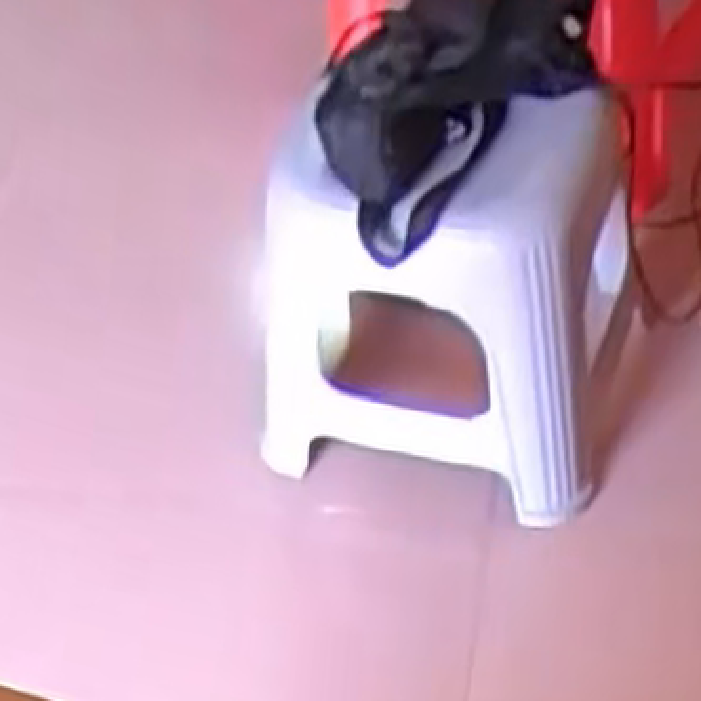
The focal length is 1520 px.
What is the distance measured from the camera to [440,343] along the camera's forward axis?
4.076 feet

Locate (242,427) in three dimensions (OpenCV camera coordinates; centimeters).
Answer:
(-9.9, 7.2, 141.6)

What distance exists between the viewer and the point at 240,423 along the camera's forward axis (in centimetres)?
141.9

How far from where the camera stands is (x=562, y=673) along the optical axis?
55.14 inches

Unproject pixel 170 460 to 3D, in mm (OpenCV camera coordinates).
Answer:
(-176, 108, 1501)

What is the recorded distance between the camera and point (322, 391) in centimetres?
133.8

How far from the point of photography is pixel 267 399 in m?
1.366

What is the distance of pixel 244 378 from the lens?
1431 mm

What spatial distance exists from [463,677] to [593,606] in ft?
0.475

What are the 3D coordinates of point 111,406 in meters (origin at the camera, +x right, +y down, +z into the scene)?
(-0.245, 0.059, 1.585)

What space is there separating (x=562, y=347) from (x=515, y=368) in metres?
0.045

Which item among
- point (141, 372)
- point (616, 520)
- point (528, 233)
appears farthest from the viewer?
point (141, 372)

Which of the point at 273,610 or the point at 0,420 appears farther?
the point at 0,420

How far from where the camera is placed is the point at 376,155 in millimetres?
1140

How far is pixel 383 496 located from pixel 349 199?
1.015 ft

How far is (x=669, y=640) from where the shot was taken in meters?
1.380

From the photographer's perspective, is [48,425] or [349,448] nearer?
[349,448]

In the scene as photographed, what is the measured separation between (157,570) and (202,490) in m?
0.118

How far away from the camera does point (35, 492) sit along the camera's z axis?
1.631m

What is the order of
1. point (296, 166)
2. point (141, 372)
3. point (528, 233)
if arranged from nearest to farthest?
point (528, 233) → point (296, 166) → point (141, 372)

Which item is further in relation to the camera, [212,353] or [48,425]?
[48,425]

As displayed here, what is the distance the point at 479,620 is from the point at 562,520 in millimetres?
126

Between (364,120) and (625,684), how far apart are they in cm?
59.7
